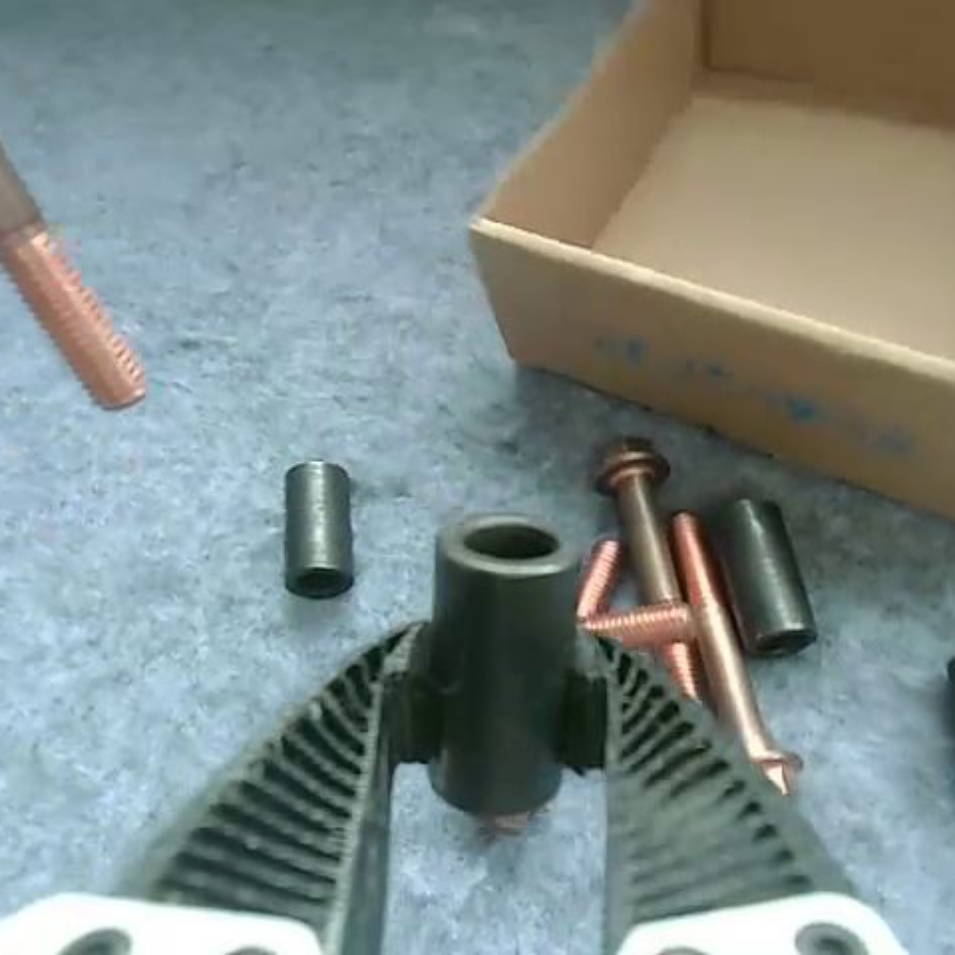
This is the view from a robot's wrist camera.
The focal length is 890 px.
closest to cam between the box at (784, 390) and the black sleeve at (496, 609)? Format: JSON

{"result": "black sleeve"}

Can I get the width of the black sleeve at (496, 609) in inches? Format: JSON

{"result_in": 0.7}

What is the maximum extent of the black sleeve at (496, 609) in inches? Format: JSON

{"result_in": 1.5}

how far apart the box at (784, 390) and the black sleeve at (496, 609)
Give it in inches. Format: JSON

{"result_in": 5.0}

